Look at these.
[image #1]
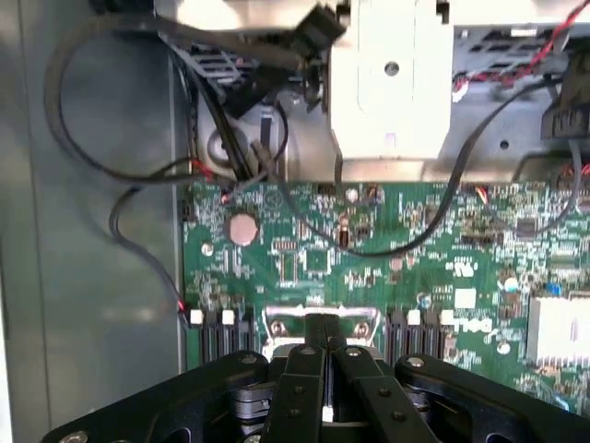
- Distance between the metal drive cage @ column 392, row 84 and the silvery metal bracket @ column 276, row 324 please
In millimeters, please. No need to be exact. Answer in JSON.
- {"value_mm": 167}
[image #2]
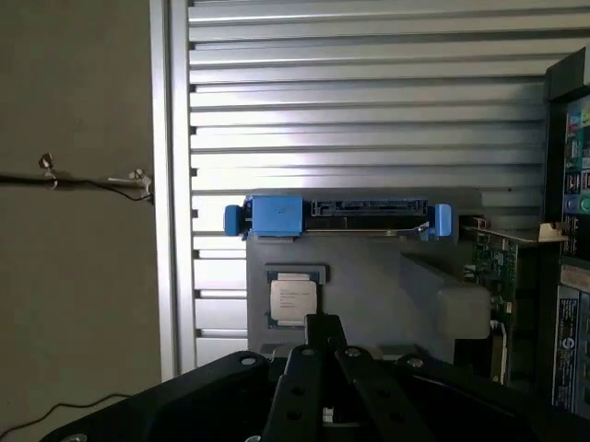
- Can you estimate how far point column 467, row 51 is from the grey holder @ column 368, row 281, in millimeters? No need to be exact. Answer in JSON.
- {"value_mm": 223}
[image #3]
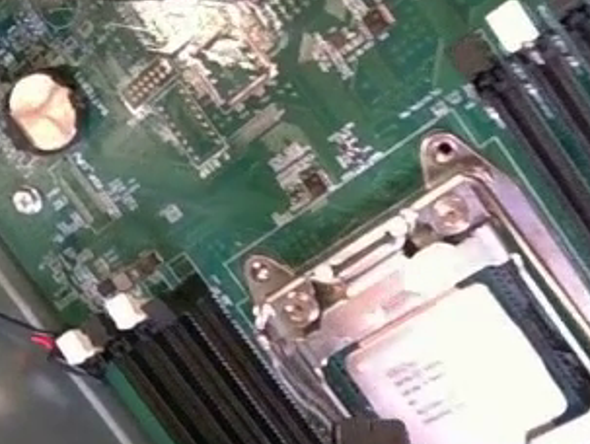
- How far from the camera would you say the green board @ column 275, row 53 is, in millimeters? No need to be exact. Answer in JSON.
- {"value_mm": 184}
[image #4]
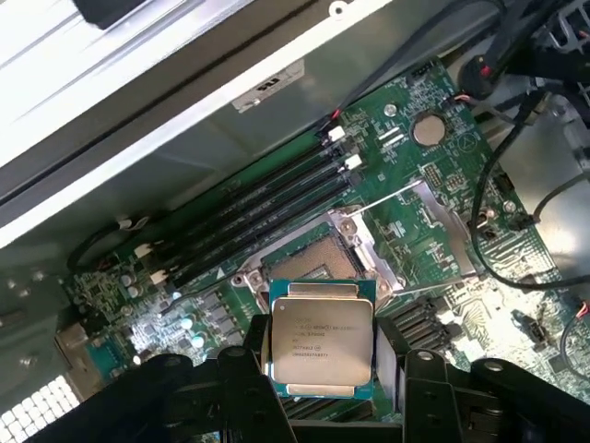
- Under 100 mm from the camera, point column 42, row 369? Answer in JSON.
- {"value": false}
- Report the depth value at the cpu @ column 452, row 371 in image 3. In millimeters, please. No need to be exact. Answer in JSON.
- {"value_mm": 184}
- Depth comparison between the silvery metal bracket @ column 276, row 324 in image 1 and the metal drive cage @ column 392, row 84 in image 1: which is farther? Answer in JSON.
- {"value": "silvery metal bracket"}
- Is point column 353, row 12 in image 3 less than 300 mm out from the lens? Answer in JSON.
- {"value": true}
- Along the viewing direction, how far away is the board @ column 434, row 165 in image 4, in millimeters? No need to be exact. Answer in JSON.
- {"value_mm": 243}
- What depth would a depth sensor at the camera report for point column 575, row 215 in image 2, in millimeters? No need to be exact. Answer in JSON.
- {"value_mm": 290}
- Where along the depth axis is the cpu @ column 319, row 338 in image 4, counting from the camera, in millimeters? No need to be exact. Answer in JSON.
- {"value_mm": 138}
